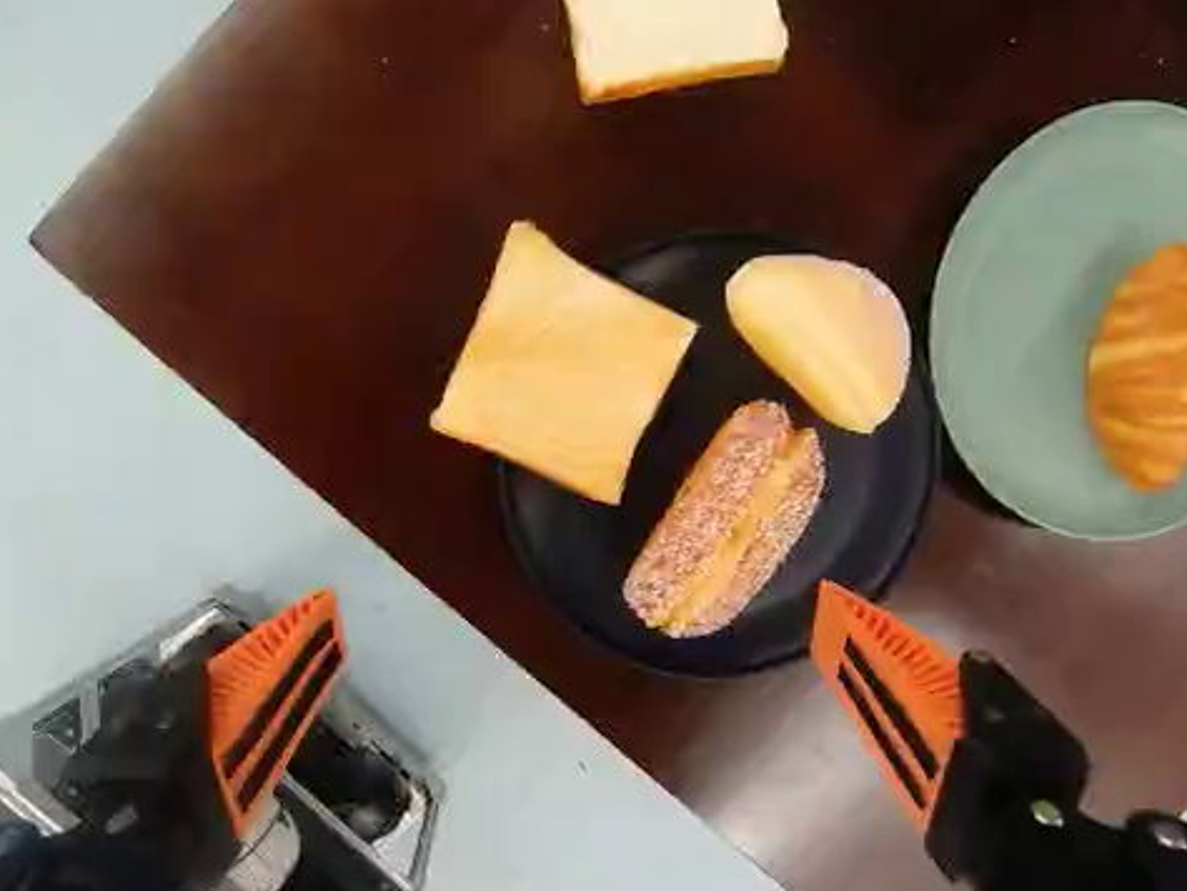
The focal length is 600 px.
(1) Estimate the actual length of the scored roll at pixel <745, 501>. (Unit: centimeters)
Solution: 12.7cm
(2) Looking at the picture, what's the actual width of the scored roll at pixel <745, 501> (centimeters)?
Solution: 6.2cm
(3) How far from the camera would you say the croissant at pixel <1163, 351> is (centimeters)?
Solution: 32.5cm
